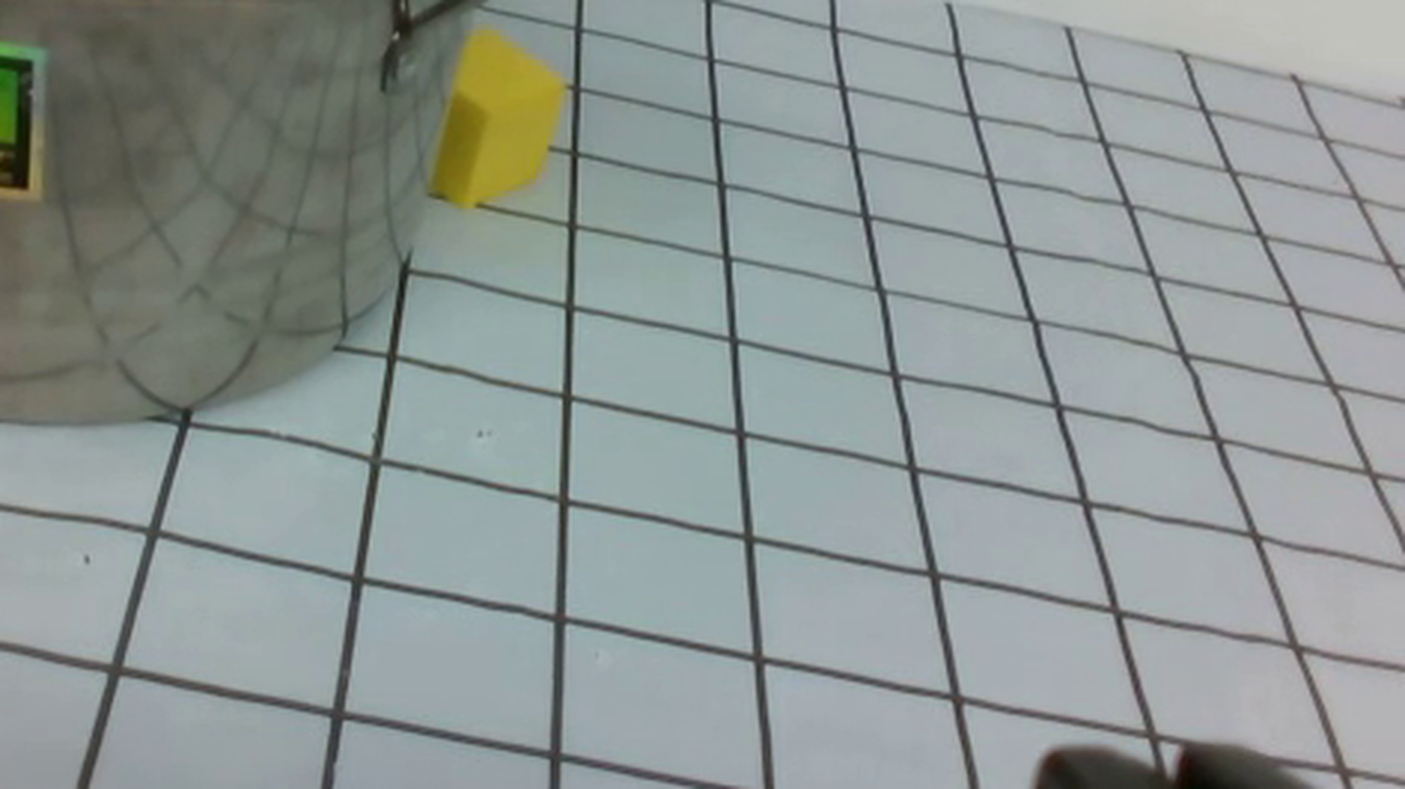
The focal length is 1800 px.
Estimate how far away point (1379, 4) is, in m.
0.787
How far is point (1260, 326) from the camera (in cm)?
63.7
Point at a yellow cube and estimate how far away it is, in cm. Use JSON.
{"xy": [507, 102], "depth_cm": 56.1}
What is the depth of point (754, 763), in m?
0.435
